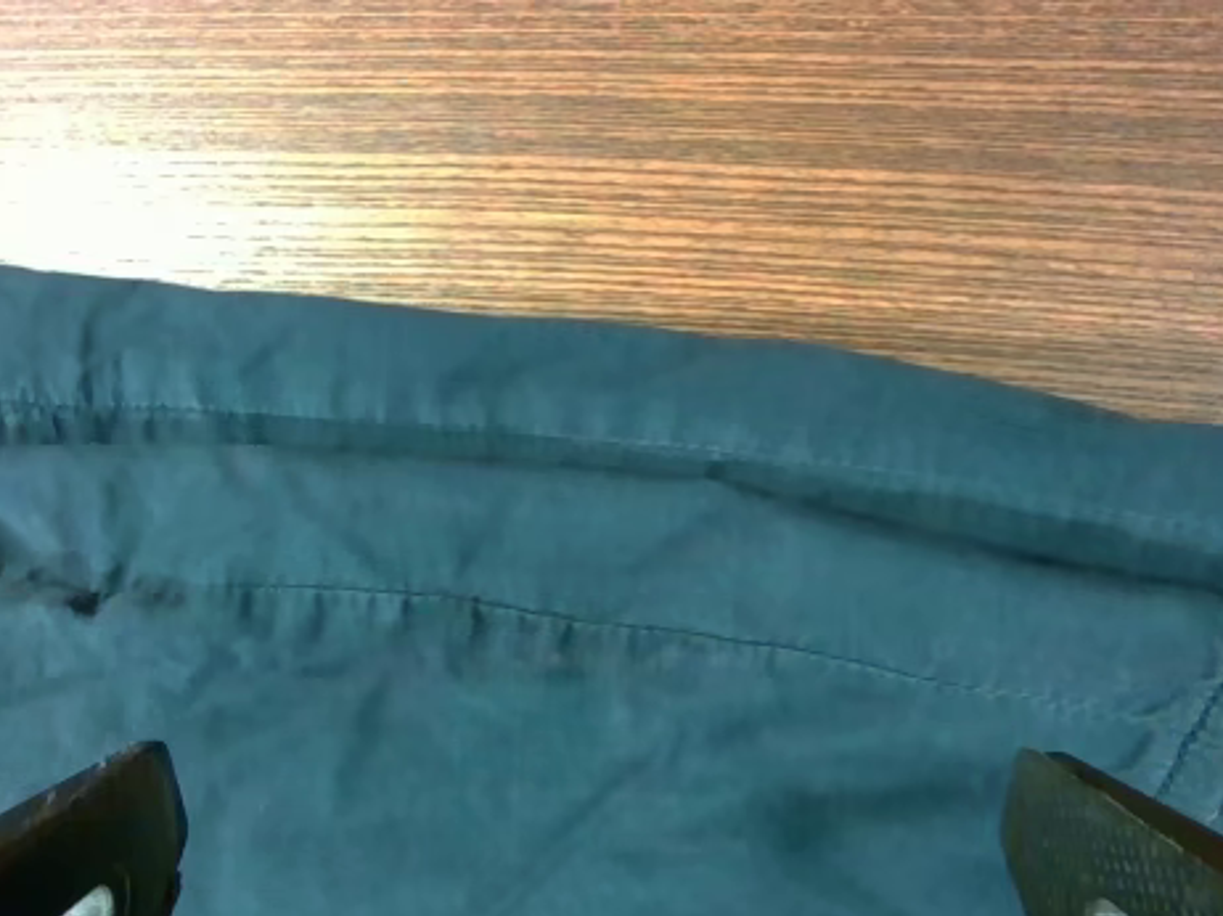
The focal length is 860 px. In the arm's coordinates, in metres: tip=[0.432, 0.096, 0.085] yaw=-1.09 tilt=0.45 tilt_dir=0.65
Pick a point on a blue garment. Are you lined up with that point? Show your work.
Blue garment: at (594, 618)
Spot straight below the gripper: (645, 645)
Offset right in the image ≈ -0.011 m
Offset up in the image ≈ 0.006 m
Image right, in the arm's axes = (cos(yaw), sin(yaw)) = (cos(-1.09), sin(-1.09)) = (0.462, -0.887)
Image up, in the arm's axes = (-sin(yaw), cos(yaw)) = (0.887, 0.462)
Move = offset right × image right + offset up × image up = -0.011 × (0.462, -0.887) + 0.006 × (0.887, 0.462) = (0.000, 0.013) m
New position = tip + move = (0.432, 0.096) + (0.000, 0.013) = (0.432, 0.109) m
Distance to move = √(0.000² + 0.013²) = 0.013 m
Lined up (within 0.02 m)? 0.013 < 0.02, so yes
